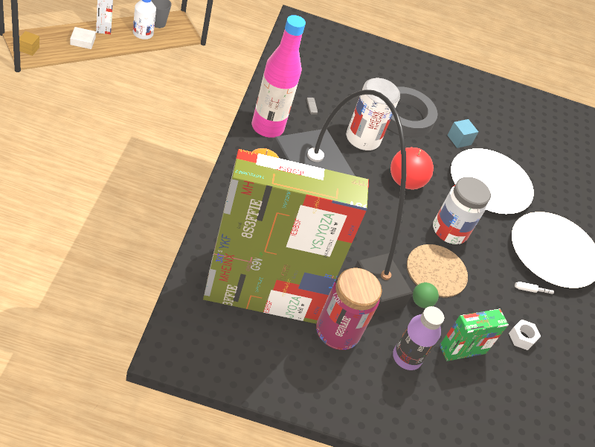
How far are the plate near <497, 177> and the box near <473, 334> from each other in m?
around 0.43m
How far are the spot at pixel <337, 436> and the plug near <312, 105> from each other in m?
around 0.65m
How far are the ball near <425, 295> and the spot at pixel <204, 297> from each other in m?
around 0.34m
